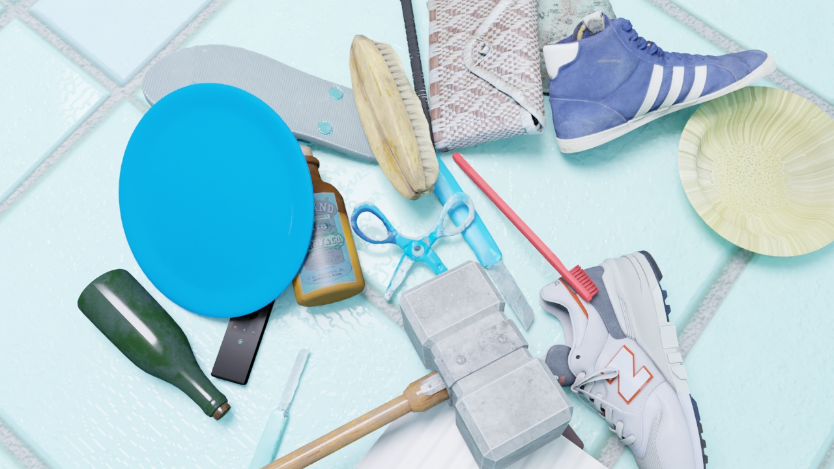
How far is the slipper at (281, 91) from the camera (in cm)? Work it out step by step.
Opposite edges: (141, 85), (369, 144)
Actual size across the view ≈ 25.3 cm
Apparent size = √((369 − 141)² + (144 − 85)²) = 236 px
Focal length ≈ 600 px
Distance from the camera = focal length × actual size ÷ apparent size = 600 × 25.3 ÷ 236 = 64.3 cm
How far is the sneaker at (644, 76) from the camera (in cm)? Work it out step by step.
Opposite edges: (558, 145), (773, 58)
Actual size across the view ≈ 23.6 cm
Apparent size = √((773 − 558)² + (145 − 58)²) = 232 px
Distance from the camera = focal length × actual size ÷ apparent size = 600 × 23.6 ÷ 232 = 61.0 cm
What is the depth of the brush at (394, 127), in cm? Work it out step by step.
Opposite edges: (361, 35), (420, 196)
Actual size across the view ≈ 17.4 cm
Apparent size = √((420 − 361)² + (196 − 35)²) = 171 px
Distance from the camera = focal length × actual size ÷ apparent size = 600 × 17.4 ÷ 171 = 61.1 cm
